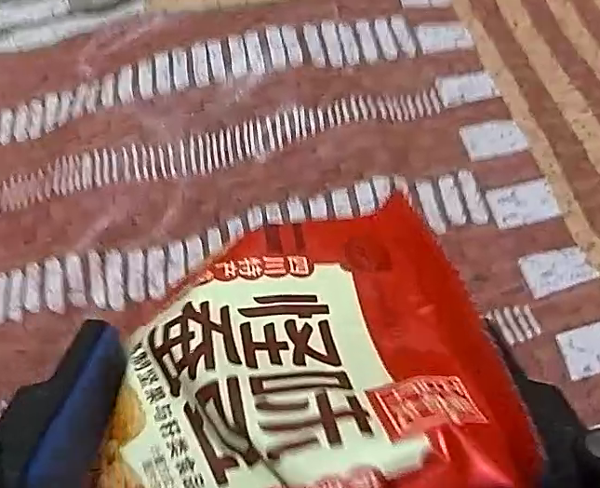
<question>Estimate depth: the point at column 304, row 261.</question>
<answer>about 11.0 centimetres</answer>
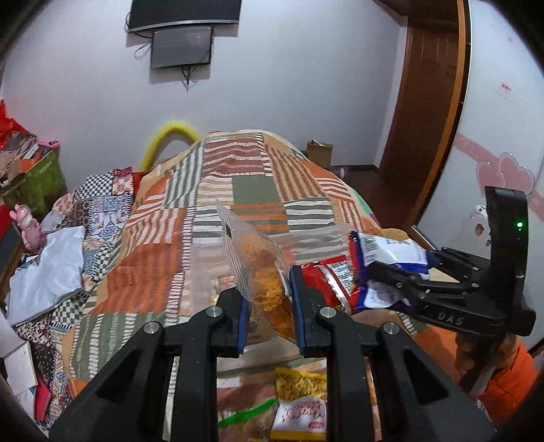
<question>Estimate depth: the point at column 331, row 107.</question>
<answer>about 162.5 centimetres</answer>
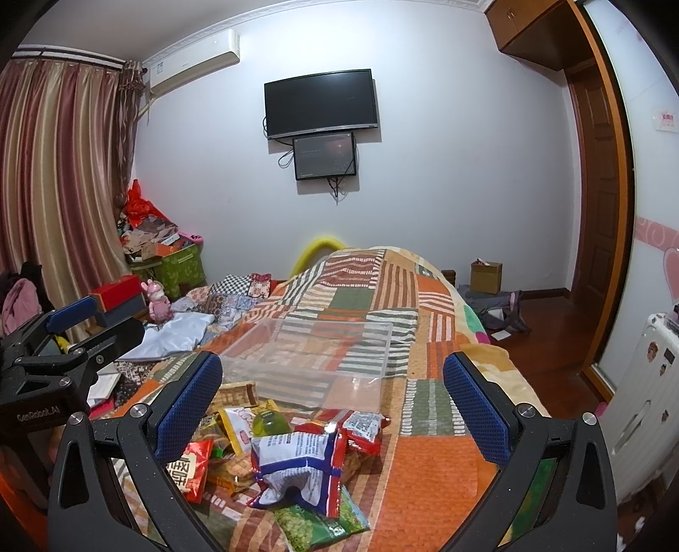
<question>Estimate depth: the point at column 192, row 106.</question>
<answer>about 151.6 centimetres</answer>
